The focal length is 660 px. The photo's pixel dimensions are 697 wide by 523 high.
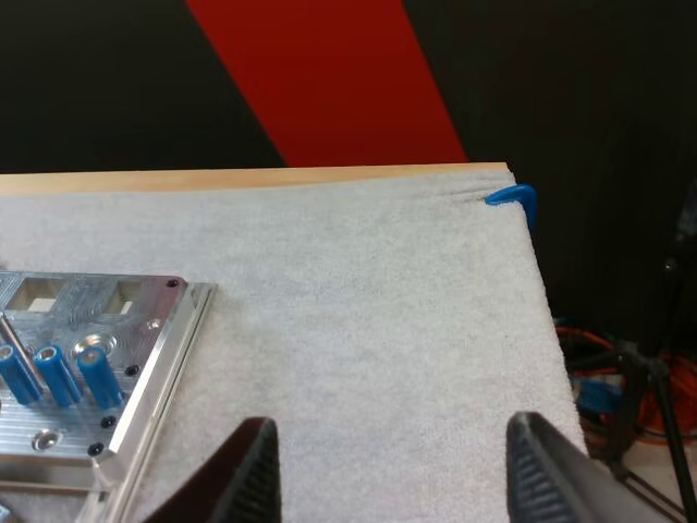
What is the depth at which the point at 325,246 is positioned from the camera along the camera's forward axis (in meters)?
0.683

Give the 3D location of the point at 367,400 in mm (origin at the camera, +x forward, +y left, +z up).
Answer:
(534, -8, -103)

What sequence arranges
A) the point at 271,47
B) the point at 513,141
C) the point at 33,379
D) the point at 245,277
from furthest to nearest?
the point at 513,141 > the point at 271,47 > the point at 245,277 > the point at 33,379

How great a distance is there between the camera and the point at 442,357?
0.564m

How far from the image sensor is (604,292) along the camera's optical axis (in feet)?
4.358

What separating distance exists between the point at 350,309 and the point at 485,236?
171mm

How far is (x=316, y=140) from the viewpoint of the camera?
3.659 ft

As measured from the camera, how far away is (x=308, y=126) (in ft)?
3.607

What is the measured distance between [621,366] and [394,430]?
0.870 m

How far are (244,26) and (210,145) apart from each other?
218 millimetres

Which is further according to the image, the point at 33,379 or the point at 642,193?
the point at 642,193

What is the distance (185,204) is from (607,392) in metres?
0.975

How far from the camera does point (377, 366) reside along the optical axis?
1.838 ft

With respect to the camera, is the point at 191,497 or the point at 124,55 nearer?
the point at 191,497

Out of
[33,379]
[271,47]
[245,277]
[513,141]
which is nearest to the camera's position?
[33,379]

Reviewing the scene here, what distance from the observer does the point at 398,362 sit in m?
0.562

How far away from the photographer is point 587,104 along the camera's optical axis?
3.462 feet

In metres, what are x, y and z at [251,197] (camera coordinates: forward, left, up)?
(0.756, 0.121, 0.085)

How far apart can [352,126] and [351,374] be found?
63.3cm

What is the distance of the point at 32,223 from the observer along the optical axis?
73.5cm

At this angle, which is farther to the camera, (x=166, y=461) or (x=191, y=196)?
(x=191, y=196)

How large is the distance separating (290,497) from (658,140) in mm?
905

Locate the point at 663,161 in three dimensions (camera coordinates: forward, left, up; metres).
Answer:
(1.122, -0.514, 0.186)
